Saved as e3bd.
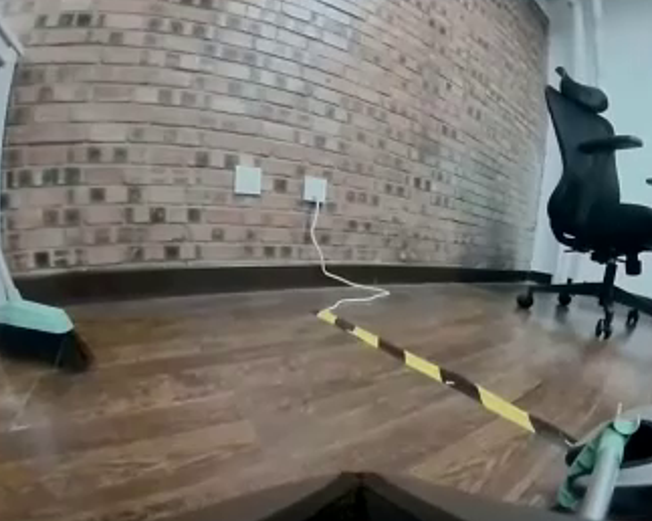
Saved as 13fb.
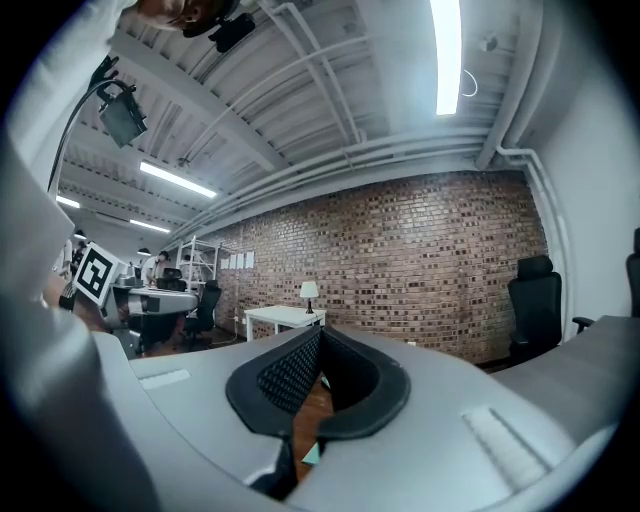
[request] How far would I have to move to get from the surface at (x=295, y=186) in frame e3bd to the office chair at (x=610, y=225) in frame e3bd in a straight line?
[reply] 1.165 meters
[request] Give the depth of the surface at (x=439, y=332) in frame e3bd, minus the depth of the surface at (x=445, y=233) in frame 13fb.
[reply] -0.675 meters
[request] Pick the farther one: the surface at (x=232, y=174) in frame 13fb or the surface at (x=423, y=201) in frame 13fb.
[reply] the surface at (x=232, y=174) in frame 13fb
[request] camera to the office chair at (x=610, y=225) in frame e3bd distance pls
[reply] 0.847 meters
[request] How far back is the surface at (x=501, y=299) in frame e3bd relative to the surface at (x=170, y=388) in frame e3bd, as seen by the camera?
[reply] 0.901 meters
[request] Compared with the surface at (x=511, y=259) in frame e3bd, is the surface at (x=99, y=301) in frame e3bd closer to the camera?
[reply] yes
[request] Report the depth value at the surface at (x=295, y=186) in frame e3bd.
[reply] 1.142 meters
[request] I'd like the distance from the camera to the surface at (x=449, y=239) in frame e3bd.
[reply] 1.619 meters
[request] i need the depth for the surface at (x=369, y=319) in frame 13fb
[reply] 1.610 meters
